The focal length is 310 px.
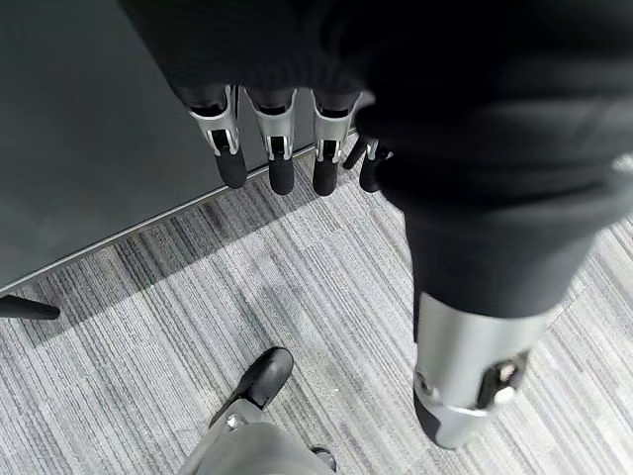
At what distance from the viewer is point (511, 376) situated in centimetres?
8.0

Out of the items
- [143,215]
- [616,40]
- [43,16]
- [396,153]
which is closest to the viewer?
[616,40]

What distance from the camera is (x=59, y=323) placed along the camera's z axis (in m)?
0.561

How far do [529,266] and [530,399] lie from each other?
806 mm

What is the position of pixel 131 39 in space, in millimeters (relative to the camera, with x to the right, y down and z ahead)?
(-104, -117, 168)

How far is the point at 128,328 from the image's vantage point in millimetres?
575

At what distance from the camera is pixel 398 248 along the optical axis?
711 millimetres

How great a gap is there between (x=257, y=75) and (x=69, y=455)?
712mm

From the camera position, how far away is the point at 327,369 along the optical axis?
0.610m

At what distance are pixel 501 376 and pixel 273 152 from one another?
0.136m

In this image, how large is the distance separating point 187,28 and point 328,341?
606mm

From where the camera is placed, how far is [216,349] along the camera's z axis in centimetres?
59.7

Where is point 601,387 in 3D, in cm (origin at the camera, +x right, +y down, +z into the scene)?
(65.6, 31.2, 72.6)

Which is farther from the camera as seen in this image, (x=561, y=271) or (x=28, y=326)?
(x=28, y=326)

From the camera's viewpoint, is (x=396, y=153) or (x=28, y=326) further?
(x=28, y=326)

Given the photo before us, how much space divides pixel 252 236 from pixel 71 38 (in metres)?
0.508

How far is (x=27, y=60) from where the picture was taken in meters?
0.146

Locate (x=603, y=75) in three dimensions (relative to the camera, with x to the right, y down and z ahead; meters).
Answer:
(0.036, -0.023, 0.040)

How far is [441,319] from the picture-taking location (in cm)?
7.8

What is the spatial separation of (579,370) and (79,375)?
1.042 metres

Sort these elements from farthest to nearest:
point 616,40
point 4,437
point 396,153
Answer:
1. point 4,437
2. point 396,153
3. point 616,40

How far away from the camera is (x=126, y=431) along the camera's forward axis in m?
0.541
